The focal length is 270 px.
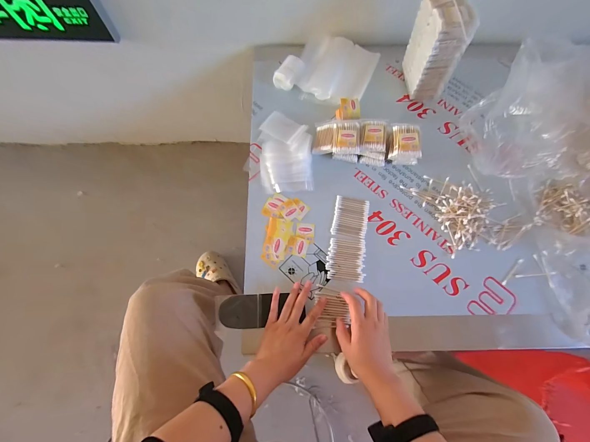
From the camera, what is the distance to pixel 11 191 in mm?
1017

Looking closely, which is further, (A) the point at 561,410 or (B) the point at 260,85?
(A) the point at 561,410

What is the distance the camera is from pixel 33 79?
3.490 ft

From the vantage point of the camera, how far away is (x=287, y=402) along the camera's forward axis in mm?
853

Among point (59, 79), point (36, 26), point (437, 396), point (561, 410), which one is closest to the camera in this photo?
point (437, 396)

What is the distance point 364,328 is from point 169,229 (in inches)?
37.74

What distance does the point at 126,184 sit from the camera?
111.2 centimetres

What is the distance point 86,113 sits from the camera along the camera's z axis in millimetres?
1097

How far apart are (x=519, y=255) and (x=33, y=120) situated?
1.76 m

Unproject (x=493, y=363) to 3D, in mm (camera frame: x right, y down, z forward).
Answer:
(570, 410, 764)

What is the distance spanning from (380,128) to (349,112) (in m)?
0.09

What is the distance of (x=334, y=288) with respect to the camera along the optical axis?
535mm

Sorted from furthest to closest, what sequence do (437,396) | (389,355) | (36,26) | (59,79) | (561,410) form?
(59,79), (561,410), (36,26), (437,396), (389,355)

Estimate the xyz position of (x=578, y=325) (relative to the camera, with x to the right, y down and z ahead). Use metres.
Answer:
(0.546, 0.202, 0.514)

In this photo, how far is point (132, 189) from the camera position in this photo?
111.9 cm

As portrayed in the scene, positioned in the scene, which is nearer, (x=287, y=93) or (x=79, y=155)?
(x=287, y=93)

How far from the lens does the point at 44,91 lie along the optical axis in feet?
3.51

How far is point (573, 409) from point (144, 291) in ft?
3.79

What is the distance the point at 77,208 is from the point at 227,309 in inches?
34.83

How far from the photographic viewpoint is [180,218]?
1.15 m

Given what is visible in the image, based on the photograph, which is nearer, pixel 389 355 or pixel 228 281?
pixel 389 355

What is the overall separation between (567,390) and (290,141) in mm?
1035

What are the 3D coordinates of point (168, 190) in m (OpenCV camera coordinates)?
(-0.547, -0.133, 1.158)
